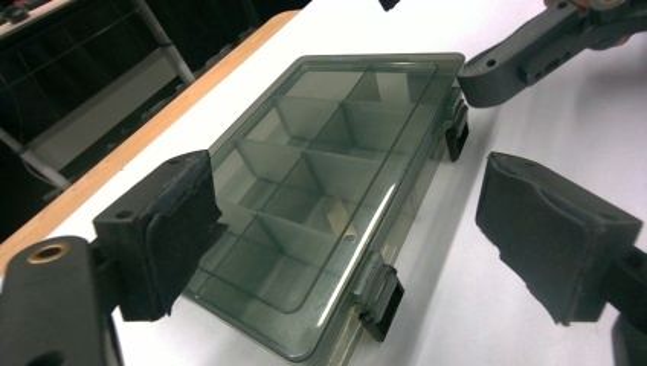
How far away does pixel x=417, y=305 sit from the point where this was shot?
Roughly 15.8 cm.
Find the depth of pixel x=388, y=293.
Roughly 14.2 cm.
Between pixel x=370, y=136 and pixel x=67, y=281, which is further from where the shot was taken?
Pixel x=370, y=136.
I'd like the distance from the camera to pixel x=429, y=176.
Roughly 20.0 cm.
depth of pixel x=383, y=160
Roughly 16.6 cm.
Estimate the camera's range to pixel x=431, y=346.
Roughly 14.4 cm.
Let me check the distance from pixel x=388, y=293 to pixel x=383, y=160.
Roughly 6.3 cm.
